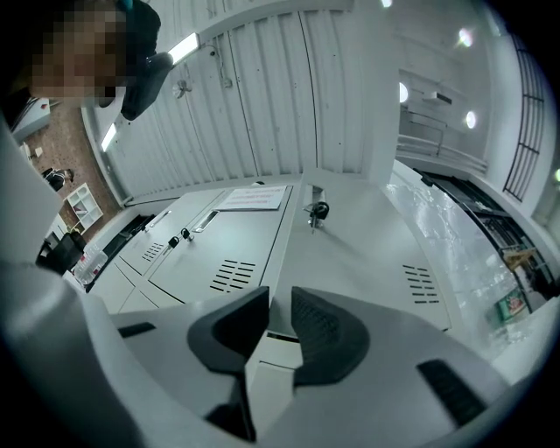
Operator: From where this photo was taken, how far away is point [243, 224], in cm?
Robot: Somewhere near 32.1cm.
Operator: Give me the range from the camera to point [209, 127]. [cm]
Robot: About 130.7cm from the camera.
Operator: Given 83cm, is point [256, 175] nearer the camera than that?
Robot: no
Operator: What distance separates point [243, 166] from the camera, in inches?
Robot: Around 62.8in.
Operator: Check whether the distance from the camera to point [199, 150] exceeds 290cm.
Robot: no
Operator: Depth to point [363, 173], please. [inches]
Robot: Roughly 48.2in.
